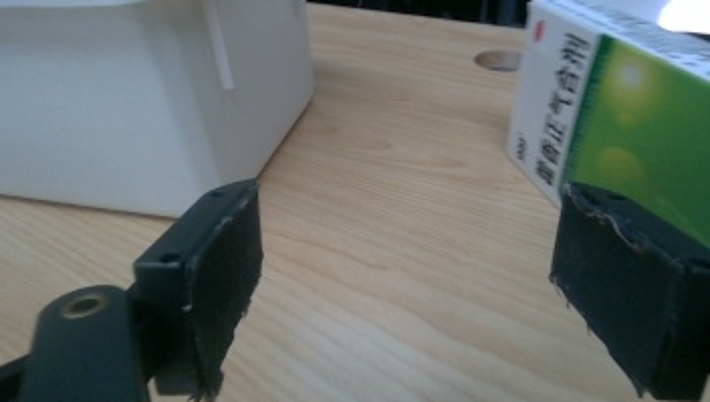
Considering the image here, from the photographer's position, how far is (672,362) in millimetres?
68

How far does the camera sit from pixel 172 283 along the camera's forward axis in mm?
68

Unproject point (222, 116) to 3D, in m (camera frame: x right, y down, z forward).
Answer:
(-0.063, -0.041, 0.211)

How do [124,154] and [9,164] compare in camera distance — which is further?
[9,164]

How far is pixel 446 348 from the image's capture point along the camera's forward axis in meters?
0.172

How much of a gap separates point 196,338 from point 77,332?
0.017 meters

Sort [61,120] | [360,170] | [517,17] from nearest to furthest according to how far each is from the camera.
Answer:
[61,120] → [360,170] → [517,17]

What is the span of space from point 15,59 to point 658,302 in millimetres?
234

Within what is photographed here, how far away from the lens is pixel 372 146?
0.935 feet

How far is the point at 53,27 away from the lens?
0.167 m

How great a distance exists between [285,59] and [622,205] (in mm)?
228

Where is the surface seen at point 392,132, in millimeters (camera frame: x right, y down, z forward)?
(26, -47, 298)

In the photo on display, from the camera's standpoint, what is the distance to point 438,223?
0.227 m

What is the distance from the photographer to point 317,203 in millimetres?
246

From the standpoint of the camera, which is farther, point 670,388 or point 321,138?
point 321,138

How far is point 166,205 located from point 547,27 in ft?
0.685

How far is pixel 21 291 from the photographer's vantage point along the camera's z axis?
0.210 m
